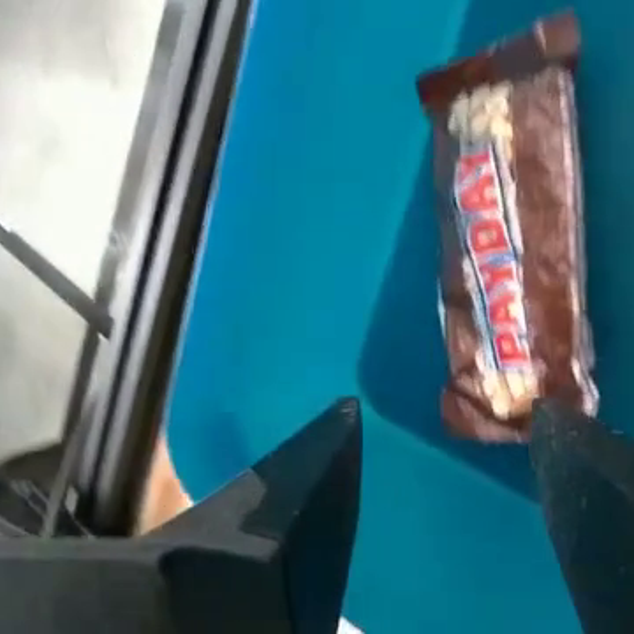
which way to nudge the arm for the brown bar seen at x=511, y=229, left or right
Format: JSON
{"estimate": "right"}
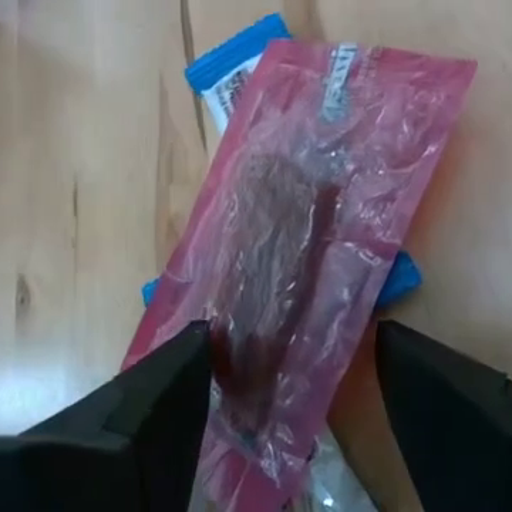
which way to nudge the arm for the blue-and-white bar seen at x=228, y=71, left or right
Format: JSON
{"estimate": "left"}
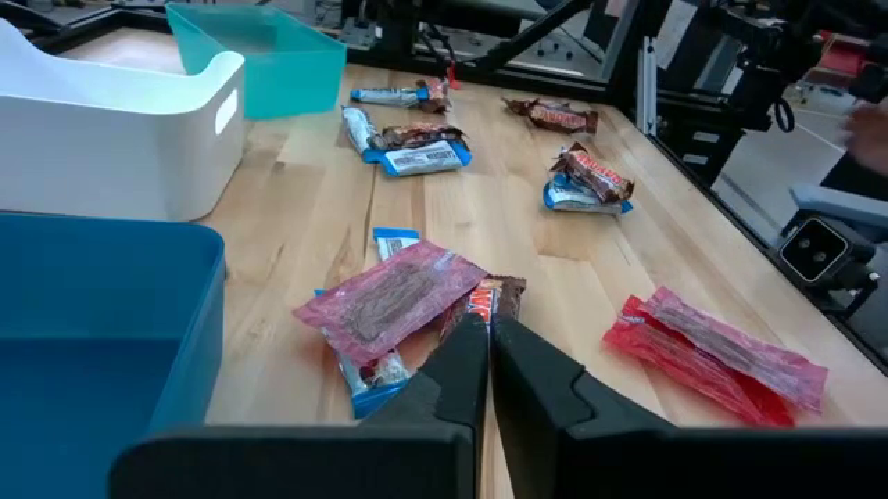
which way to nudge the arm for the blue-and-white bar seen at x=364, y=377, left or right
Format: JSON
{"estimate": "left"}
